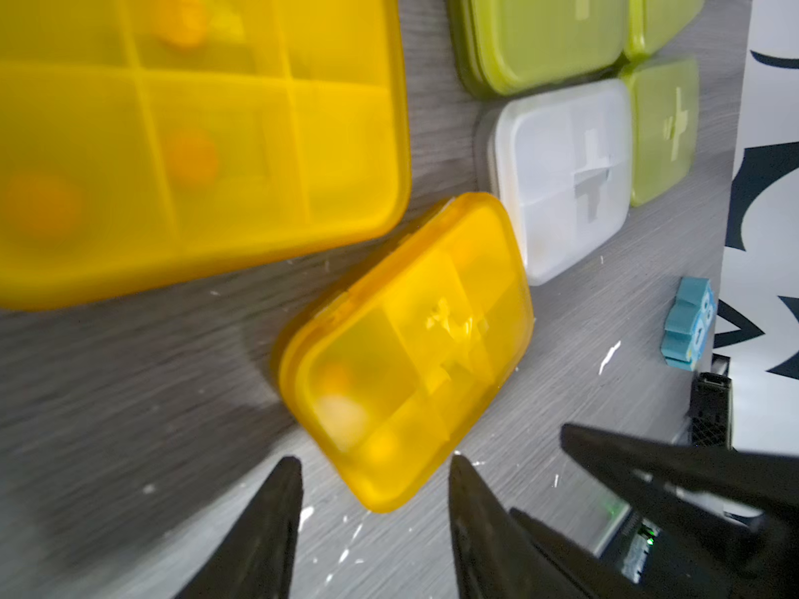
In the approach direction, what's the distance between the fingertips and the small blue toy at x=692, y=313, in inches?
7.4
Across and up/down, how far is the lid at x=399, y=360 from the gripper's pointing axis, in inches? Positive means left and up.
(-0.4, 1.2)
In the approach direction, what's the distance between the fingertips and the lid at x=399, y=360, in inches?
0.4
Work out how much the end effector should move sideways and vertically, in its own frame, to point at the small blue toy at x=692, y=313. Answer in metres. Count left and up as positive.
(-0.284, -0.061)
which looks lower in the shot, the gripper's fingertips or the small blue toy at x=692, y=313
The gripper's fingertips
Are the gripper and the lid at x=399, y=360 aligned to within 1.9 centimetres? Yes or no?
No
